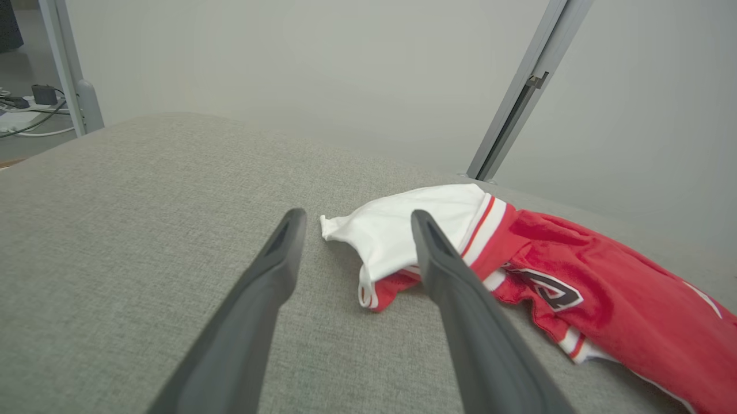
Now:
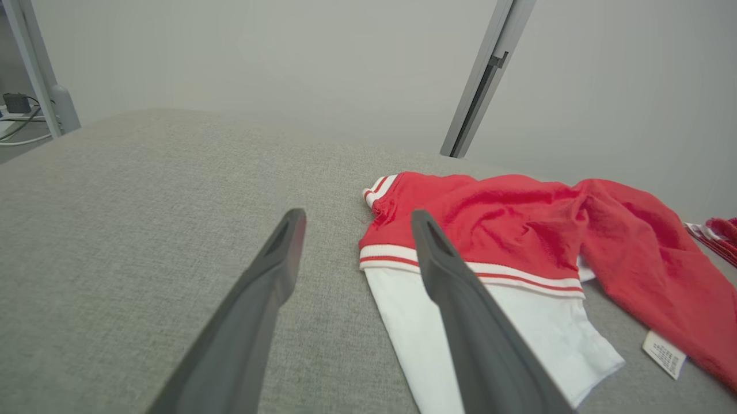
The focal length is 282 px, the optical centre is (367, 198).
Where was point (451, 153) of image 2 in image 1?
[478, 174]
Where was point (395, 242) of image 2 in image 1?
hidden
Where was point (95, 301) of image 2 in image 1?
[90, 352]
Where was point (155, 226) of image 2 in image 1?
[166, 257]
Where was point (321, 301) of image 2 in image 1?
[355, 368]
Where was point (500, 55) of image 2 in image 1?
[539, 75]
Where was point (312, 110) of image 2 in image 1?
[337, 121]
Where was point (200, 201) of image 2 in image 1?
[219, 227]
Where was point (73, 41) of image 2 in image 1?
[103, 37]
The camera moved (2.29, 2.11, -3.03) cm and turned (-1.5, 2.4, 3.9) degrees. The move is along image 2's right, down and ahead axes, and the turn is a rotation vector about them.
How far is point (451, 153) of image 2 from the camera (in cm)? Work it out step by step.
Same point in image 1: (478, 174)
Lens distortion: small
Without the rotation = (478, 174) rotated by (1.5, -2.4, -3.9) degrees = (463, 160)
Shift in x = 463 − 451 = 12 px
Pixels from centre = 463 − 367 = 96 px
Depth = (focal length × move right − pixels from centre × move ahead) / shift = (282 × 2.29 − 96 × (-3.03)) / 12 = (645.78 − (-290.88)) / 12 = 936.66 / 12 = 78.1 cm
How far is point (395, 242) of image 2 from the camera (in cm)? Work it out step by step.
Same point in image 1: hidden, so can't triangulate
Estimated depth ≈ 21.4 cm
